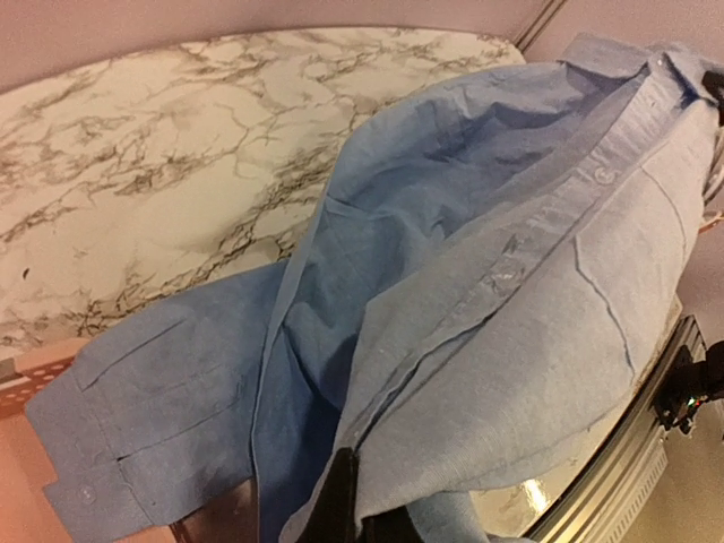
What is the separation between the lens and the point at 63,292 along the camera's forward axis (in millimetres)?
265

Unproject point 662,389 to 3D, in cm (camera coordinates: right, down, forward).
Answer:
(50.9, 20.8, 48.5)

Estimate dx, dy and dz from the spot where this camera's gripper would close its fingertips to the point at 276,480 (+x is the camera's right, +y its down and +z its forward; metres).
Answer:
(-0.055, 0.091, 0.135)

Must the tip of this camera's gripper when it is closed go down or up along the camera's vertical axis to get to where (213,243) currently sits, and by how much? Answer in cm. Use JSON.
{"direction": "up", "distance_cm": 7.3}

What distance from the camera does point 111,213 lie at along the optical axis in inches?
12.04

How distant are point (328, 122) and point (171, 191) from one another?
20.0 centimetres

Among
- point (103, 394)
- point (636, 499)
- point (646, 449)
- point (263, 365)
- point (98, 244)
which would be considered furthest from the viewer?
point (646, 449)

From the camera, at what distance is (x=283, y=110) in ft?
1.38

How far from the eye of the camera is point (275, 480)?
22.7cm

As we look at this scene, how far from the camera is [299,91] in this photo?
0.44 metres

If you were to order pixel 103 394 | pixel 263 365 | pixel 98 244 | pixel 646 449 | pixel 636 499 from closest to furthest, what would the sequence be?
1. pixel 103 394
2. pixel 263 365
3. pixel 98 244
4. pixel 636 499
5. pixel 646 449

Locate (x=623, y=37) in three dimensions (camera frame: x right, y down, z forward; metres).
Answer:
(0.541, -0.465, 0.561)

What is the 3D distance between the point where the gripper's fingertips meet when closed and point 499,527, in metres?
0.33

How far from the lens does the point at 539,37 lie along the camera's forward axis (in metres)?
0.73

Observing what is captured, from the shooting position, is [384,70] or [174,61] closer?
[174,61]

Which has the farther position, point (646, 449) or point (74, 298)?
point (646, 449)

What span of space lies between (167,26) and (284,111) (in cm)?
20.0

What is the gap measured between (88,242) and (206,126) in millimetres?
175

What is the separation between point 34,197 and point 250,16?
35.6cm

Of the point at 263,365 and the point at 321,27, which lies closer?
the point at 263,365

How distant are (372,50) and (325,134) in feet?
0.70

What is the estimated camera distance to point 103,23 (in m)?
0.32

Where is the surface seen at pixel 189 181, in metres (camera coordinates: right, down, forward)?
(-0.165, -0.082, 0.346)

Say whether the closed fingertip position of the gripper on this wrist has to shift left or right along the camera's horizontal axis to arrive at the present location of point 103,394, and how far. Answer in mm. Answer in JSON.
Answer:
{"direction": "left", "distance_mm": 154}

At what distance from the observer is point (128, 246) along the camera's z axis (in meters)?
0.30

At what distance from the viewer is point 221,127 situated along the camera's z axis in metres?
0.38

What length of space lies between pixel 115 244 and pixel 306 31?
41.0cm
